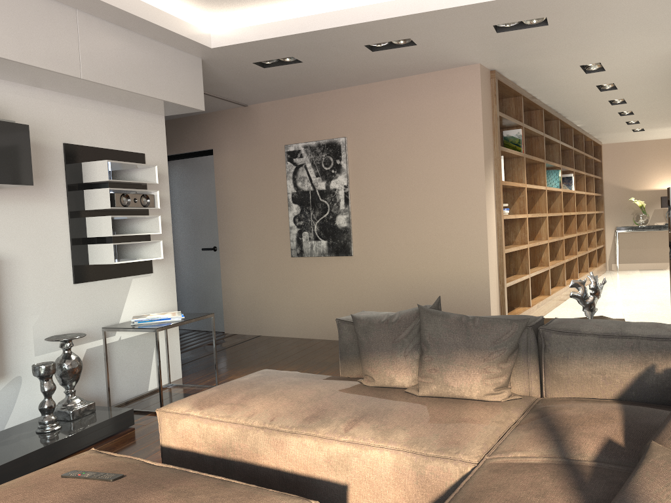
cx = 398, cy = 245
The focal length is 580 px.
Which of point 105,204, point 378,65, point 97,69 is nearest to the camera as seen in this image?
point 97,69

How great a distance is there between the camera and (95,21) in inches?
137

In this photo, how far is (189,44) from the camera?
161 inches

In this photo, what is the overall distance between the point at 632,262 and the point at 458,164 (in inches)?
294

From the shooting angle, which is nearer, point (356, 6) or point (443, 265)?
point (356, 6)

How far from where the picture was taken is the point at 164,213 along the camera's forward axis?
453 centimetres

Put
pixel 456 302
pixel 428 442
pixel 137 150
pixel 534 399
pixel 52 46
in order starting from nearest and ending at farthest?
pixel 428 442
pixel 534 399
pixel 52 46
pixel 137 150
pixel 456 302

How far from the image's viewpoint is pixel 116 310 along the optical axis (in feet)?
13.3

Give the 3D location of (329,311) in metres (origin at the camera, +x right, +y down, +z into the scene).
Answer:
(-0.70, 0.67, 5.87)

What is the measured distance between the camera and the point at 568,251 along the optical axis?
8.64m

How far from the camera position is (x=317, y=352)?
211 inches

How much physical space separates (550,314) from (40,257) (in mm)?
5175

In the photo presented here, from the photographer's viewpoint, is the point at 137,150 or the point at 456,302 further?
the point at 456,302

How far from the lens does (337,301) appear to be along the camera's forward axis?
5815 mm

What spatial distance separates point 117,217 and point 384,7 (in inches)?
88.0

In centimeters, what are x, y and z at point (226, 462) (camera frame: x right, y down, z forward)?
(-71, 89, 237)

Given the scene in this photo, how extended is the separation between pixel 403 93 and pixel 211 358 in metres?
3.02

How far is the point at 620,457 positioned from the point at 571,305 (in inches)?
228

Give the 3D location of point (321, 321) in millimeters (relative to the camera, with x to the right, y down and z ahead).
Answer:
(-797, 776, 5923)

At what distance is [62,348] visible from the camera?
3.40 m

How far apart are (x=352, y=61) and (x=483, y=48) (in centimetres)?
106

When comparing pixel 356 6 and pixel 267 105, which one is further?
pixel 267 105

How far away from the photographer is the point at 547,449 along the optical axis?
72.2 inches
